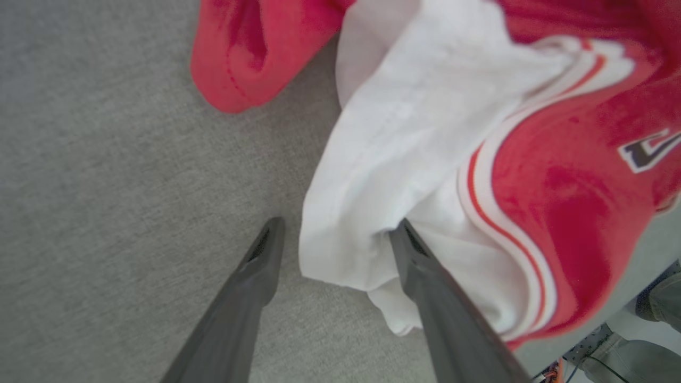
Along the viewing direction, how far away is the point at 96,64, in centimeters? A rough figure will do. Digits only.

8

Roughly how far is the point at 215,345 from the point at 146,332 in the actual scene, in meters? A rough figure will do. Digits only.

0.06

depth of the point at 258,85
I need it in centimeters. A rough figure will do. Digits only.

8

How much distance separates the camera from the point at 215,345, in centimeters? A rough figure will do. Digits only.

6

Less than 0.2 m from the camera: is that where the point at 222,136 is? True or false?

True.

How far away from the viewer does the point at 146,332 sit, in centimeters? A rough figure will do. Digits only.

9

